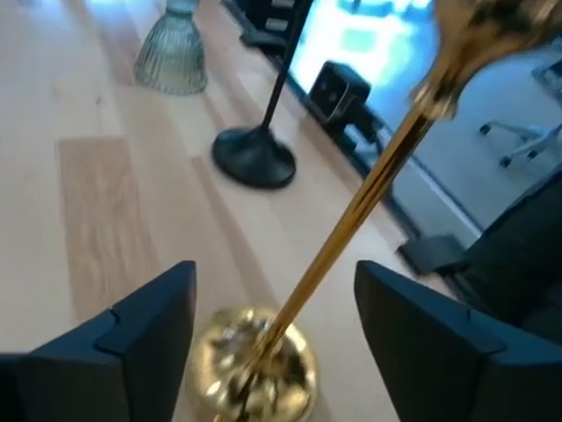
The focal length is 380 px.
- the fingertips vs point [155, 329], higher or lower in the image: higher
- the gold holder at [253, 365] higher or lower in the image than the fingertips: lower
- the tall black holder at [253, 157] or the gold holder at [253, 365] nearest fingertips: gold holder
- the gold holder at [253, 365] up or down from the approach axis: down
